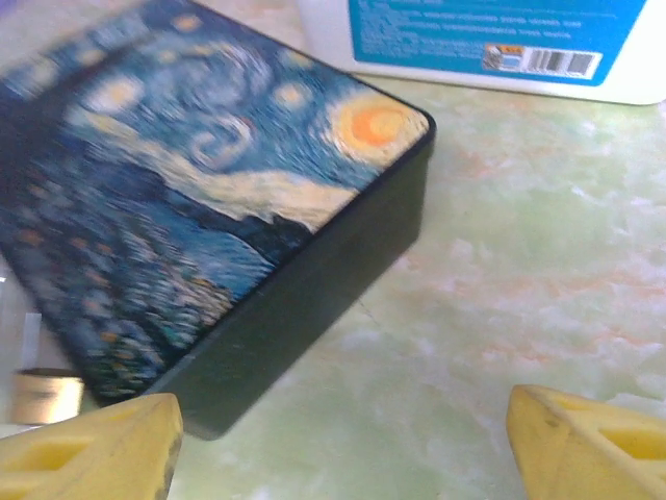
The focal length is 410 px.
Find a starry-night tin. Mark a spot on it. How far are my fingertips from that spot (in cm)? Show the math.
Where the fingertips would meet: at (343, 409), depth: about 9.3 cm
Starry-night tin: at (209, 190), depth: about 17.7 cm
Ahead = object depth - fingertip depth = 17.7 - 9.3 = 8.4 cm
Right of the fingertips: about -5.7 cm
Down from the fingertips: about -6.3 cm
Distance = sqrt(ahead^2 + right^2 + down^2) = sqrt(8.4^2 + (-5.7)^2 + (-6.3)^2) = 11.9 cm
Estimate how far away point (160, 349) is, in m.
0.139
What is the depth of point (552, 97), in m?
0.305
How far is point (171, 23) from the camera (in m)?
0.259
